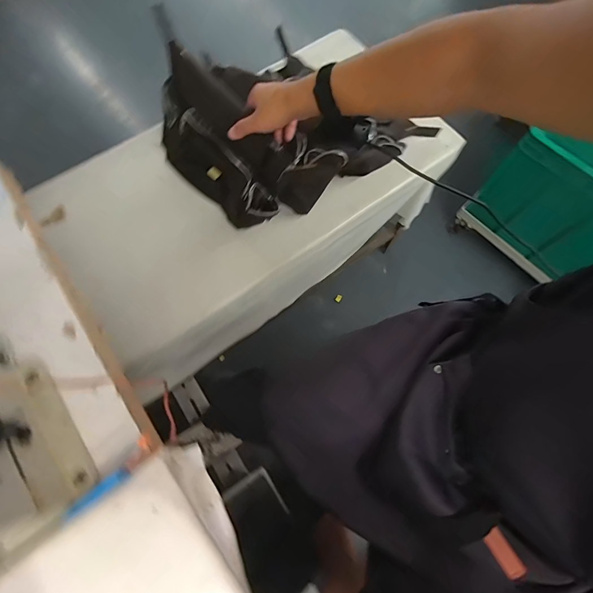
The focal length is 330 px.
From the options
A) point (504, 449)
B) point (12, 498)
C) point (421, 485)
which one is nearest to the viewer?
point (12, 498)

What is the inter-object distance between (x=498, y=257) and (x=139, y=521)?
1336 mm

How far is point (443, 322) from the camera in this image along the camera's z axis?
499 mm

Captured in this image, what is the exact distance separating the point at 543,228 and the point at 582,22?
1054 mm

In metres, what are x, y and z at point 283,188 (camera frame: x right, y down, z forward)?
(-0.025, -0.200, 0.618)

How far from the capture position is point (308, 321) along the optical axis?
118.2cm

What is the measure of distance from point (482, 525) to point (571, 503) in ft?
0.558

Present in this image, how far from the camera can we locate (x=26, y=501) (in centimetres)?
27.1

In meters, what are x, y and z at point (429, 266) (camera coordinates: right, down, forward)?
(0.495, -0.112, 1.245)

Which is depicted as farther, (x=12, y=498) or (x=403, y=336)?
(x=403, y=336)

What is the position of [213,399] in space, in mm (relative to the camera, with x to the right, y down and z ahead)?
(-257, 317, 1031)

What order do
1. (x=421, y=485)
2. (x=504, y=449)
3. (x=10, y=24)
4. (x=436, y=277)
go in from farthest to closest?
(x=10, y=24) > (x=436, y=277) > (x=421, y=485) > (x=504, y=449)

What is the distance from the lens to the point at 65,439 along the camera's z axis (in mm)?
344

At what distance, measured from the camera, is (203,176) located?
673 millimetres

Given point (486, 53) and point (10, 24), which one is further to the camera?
point (10, 24)

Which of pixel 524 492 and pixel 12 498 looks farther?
pixel 524 492

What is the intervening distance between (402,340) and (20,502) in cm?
46.1

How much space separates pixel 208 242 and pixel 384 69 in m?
0.437

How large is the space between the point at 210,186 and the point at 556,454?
658mm

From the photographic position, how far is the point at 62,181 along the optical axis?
683 millimetres

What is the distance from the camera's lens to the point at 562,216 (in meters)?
1.055

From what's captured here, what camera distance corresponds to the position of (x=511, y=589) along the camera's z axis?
38.4 centimetres

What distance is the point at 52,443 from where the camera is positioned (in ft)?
1.091
